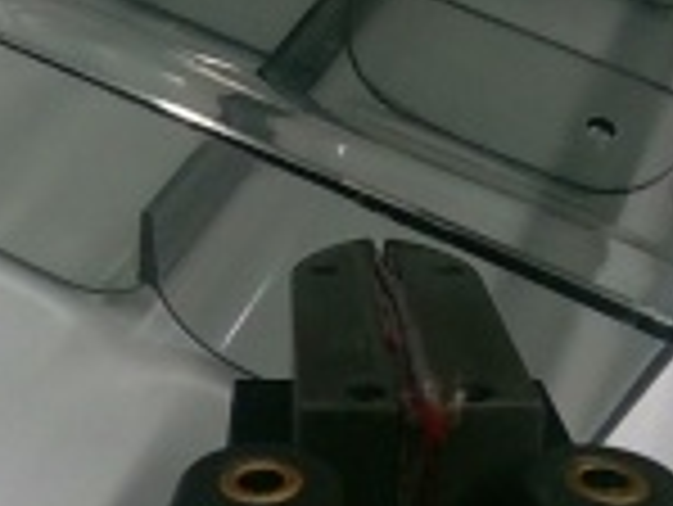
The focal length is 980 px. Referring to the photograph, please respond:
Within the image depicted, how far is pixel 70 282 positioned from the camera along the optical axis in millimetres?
143

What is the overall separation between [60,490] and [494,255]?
0.065 metres

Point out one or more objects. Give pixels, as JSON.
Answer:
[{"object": "clear box", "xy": [300, 24]}]

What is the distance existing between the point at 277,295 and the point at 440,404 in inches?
2.19

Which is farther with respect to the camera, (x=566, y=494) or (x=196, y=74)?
(x=196, y=74)

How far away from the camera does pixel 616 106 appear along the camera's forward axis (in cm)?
15.9

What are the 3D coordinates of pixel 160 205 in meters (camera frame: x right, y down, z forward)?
(-0.021, -0.006, 0.118)

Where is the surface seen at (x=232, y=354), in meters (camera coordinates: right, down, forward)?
(-0.015, 0.014, 0.136)

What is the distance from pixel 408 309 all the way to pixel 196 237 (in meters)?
0.043

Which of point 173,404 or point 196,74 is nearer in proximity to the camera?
point 196,74

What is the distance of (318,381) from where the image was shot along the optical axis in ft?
0.253

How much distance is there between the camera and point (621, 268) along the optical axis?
0.098 meters

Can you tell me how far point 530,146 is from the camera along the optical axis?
6.49 inches

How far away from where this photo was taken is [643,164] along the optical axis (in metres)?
0.165

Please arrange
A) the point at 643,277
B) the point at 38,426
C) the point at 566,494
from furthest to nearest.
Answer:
the point at 38,426 → the point at 643,277 → the point at 566,494

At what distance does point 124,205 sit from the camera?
12.3 centimetres

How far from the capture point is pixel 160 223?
12.0 cm

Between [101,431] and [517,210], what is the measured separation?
2.55 inches
